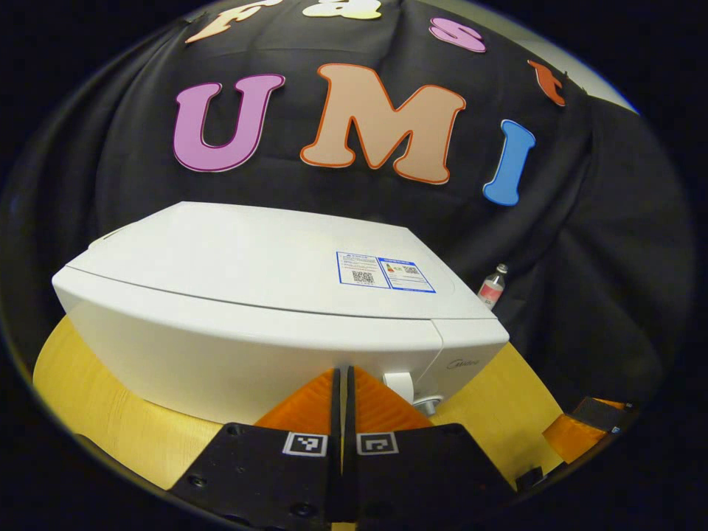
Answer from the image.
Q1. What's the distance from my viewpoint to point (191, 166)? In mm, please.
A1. Estimated at 436 mm.

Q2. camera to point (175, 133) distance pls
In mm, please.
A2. 379 mm from the camera.

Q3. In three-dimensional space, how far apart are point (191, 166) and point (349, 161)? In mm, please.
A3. Straight line: 398 mm.

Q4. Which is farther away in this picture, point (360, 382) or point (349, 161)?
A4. Point (349, 161) sits farther back.

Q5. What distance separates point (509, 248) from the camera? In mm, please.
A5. About 600 mm.

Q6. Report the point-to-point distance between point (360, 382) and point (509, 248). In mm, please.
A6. That's roughly 686 mm.

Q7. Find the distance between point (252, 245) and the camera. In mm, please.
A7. That's 199 mm.

